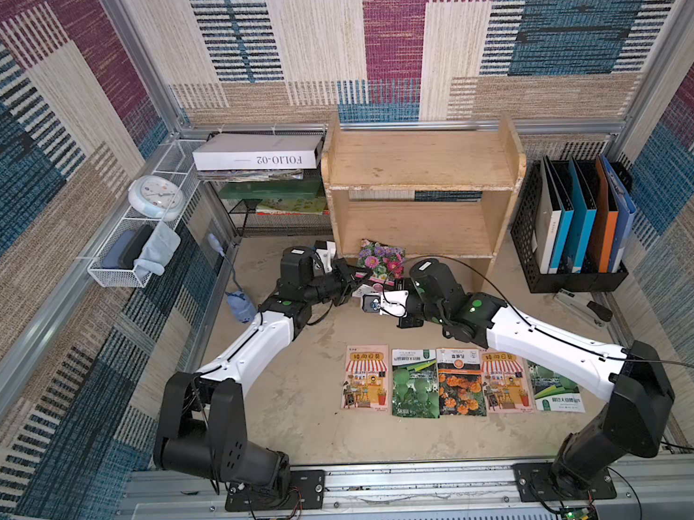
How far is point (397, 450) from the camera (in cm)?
79.8
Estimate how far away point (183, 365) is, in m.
0.973
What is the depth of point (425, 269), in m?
0.609
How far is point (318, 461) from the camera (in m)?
0.789
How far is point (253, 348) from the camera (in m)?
0.530
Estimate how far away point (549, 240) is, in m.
0.914
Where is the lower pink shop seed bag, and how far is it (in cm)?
(365, 384), 89.3 cm
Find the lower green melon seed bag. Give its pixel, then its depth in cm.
(415, 394), 87.4 cm
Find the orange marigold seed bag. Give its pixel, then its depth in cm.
(461, 391), 87.7 cm
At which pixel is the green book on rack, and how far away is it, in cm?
(274, 194), 95.3 cm
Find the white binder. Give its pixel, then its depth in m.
(548, 222), 0.866 m
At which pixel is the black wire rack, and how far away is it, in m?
(292, 201), 1.039 m
